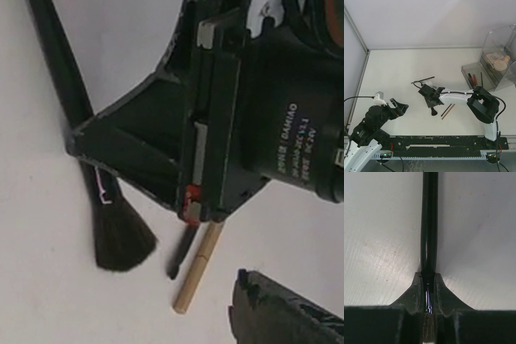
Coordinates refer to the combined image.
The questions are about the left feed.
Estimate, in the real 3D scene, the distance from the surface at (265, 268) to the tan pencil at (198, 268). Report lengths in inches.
Close to 3 in.
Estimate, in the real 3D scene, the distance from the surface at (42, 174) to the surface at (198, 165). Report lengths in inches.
Close to 4 in.
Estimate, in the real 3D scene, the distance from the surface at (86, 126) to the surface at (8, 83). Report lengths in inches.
Close to 2 in.
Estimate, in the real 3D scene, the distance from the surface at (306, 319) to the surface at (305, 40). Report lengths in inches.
Close to 7 in.
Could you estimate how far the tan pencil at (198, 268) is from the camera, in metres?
Its depth is about 0.42 m.
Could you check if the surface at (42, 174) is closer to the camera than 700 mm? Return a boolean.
true
